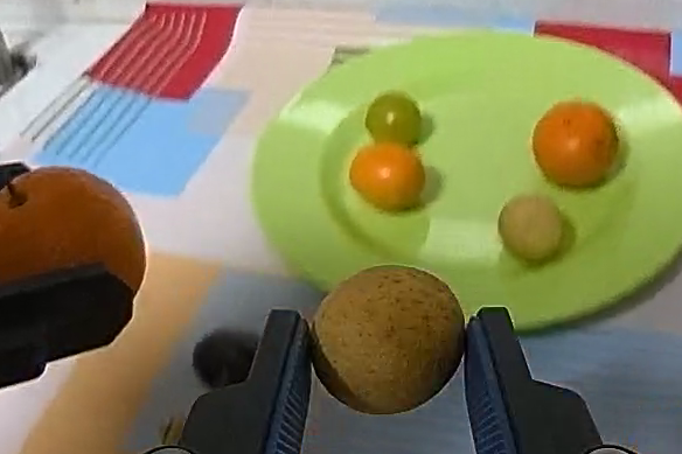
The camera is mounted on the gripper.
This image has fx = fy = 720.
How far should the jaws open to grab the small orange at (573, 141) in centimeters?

The width of the small orange at (573, 141) is 4.0 centimetres.

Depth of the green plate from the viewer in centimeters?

The range from the camera to the green plate is 39.7 centimetres.

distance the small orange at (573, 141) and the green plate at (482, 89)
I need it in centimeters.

The real-world distance between the small orange at (573, 141) and the green plate at (482, 89) is approximately 9.3 centimetres.

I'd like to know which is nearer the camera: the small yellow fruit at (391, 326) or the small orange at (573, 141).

In this photo, of the small yellow fruit at (391, 326) and the small orange at (573, 141), the one closer to the camera is the small yellow fruit.

